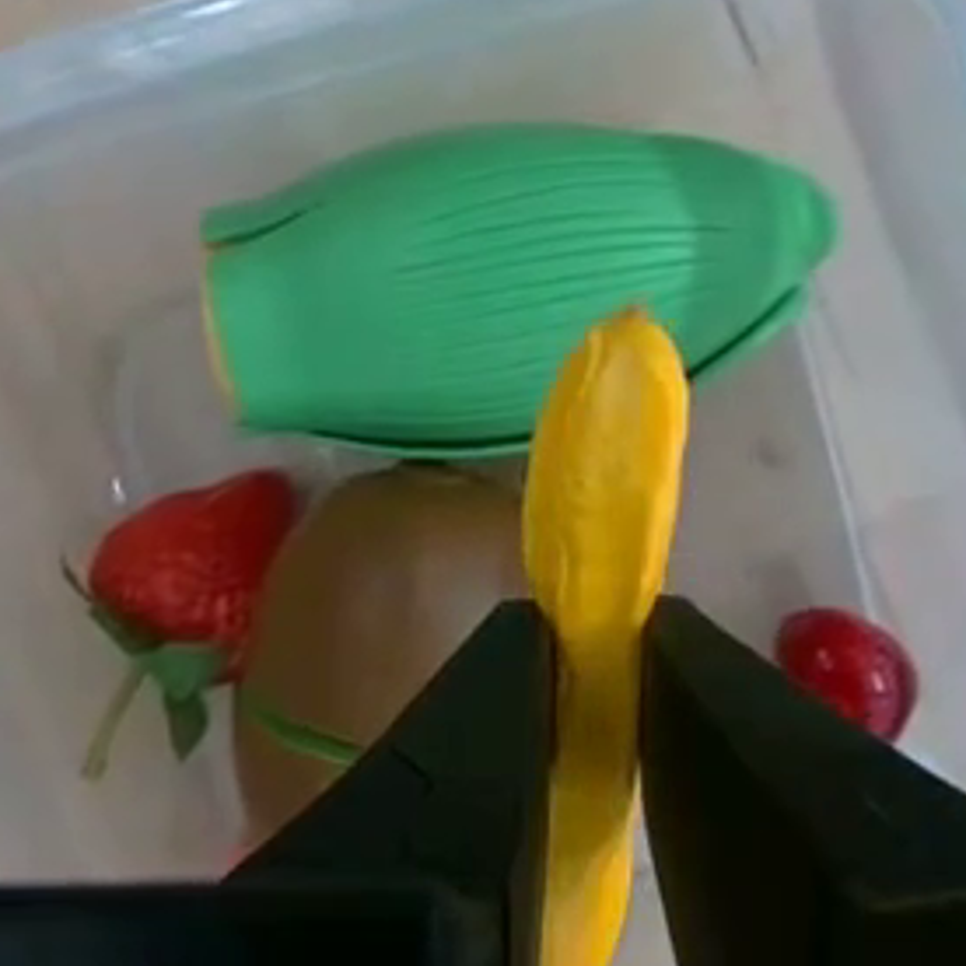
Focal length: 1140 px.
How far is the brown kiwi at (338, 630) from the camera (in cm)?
16.0
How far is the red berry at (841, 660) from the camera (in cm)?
18.5
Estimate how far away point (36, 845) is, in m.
0.206
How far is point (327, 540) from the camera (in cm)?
15.5
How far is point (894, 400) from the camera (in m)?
0.189
